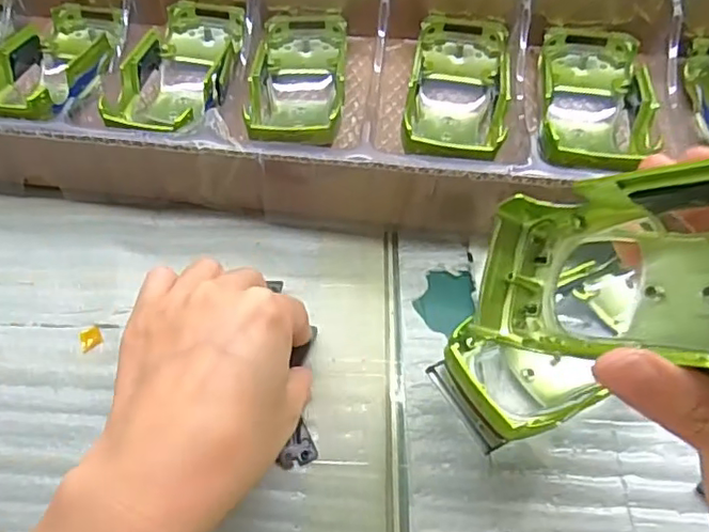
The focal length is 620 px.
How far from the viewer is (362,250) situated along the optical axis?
34.3 centimetres

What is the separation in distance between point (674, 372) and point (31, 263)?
11.98 inches

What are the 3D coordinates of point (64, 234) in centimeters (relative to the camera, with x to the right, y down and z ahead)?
(-16.3, -1.8, 33.2)

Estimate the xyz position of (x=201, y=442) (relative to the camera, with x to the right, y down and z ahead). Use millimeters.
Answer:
(-51, 58, 198)

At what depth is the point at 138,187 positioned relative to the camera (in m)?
0.338

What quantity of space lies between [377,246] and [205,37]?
19.3 cm

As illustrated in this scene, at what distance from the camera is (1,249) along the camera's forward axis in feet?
1.079

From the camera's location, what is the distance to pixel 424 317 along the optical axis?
0.323 meters

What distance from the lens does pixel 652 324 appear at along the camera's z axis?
20.5 cm

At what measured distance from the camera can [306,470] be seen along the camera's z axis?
10.87 inches

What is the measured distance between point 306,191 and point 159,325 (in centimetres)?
13.3

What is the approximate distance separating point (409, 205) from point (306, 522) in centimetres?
16.5

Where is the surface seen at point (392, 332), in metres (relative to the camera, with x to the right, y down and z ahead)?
(0.017, 0.033, 0.317)

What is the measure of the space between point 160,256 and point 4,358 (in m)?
0.094

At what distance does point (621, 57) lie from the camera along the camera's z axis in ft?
1.326

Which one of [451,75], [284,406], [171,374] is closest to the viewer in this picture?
[171,374]

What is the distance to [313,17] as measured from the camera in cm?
41.4

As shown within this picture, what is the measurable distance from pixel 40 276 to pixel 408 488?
22.0 centimetres

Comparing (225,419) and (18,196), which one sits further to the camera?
(18,196)

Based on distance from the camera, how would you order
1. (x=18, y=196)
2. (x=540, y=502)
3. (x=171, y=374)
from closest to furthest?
(x=171, y=374)
(x=540, y=502)
(x=18, y=196)

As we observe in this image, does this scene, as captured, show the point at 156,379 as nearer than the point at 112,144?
Yes

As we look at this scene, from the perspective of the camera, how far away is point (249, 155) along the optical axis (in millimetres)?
308

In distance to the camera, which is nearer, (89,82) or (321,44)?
(89,82)
